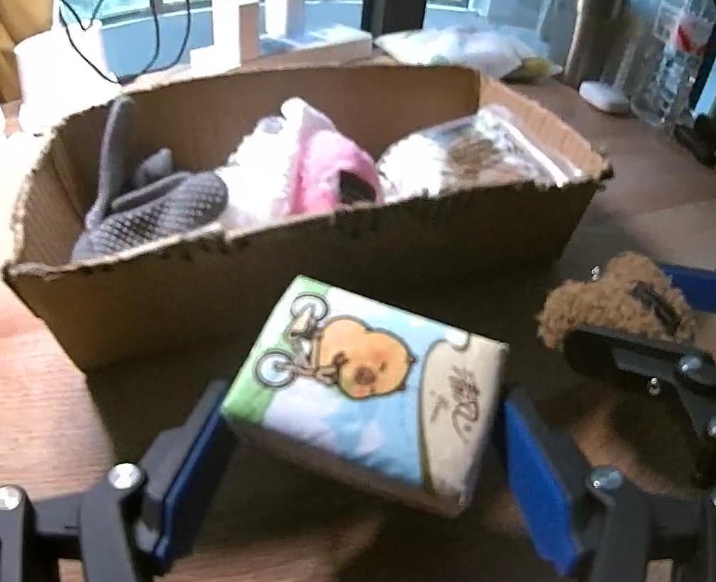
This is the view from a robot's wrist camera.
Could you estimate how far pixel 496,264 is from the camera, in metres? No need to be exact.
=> ~0.21 metres
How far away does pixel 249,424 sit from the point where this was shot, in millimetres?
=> ~101 millimetres
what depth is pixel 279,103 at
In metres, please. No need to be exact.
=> ~0.23 metres
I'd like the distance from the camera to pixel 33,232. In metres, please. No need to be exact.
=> ~0.13 metres
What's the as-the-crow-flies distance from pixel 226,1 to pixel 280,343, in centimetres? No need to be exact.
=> ~35 centimetres
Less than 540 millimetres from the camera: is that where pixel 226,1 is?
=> yep
